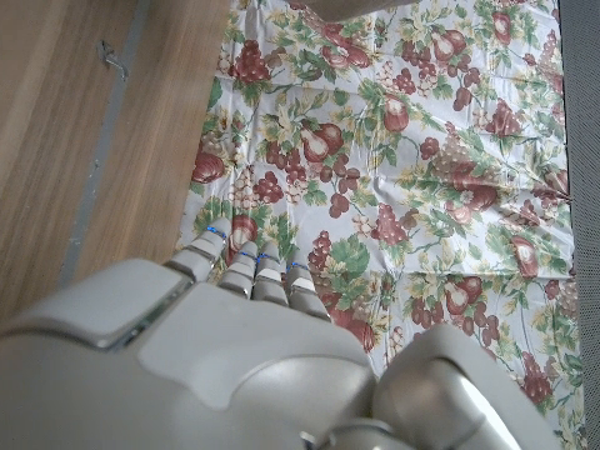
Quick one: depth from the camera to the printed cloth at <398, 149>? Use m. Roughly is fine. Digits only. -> 0.59
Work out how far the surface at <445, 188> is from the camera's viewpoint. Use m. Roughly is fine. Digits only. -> 0.61
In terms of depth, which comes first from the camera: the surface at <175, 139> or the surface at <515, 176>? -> surface at <175, 139>
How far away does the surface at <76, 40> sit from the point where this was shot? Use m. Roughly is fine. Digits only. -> 0.21
